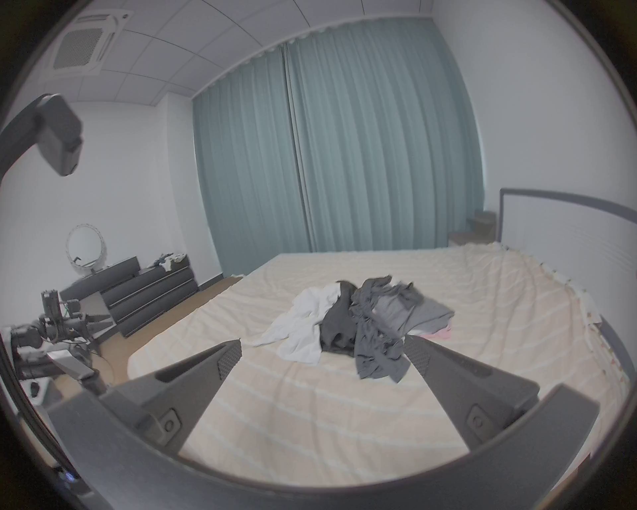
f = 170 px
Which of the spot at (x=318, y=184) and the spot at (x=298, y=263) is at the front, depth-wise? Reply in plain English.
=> The spot at (x=298, y=263) is closer.
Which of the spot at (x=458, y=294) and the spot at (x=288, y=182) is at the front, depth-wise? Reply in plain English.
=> The spot at (x=458, y=294) is closer.
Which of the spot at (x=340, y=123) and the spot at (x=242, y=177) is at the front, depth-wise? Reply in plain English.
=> The spot at (x=340, y=123) is closer.
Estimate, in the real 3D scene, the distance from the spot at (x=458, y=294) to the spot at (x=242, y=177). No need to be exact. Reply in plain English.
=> approx 2.2m
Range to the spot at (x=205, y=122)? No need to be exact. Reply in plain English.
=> It's about 1.7m away.
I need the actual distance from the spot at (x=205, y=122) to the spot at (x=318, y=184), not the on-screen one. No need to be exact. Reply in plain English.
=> The distance is about 1.9m.
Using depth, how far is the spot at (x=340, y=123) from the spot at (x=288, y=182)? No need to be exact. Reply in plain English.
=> ~0.8m
